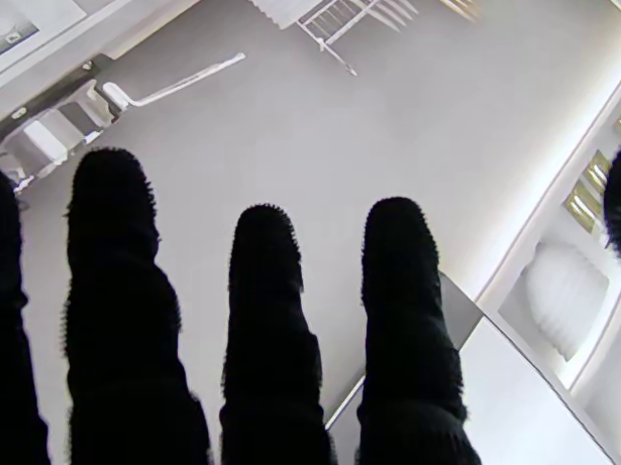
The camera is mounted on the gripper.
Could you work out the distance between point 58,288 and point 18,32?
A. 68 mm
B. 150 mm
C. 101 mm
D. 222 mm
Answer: D. 222 mm
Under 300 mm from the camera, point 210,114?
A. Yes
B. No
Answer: B. No
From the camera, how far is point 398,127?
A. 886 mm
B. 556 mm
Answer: B. 556 mm
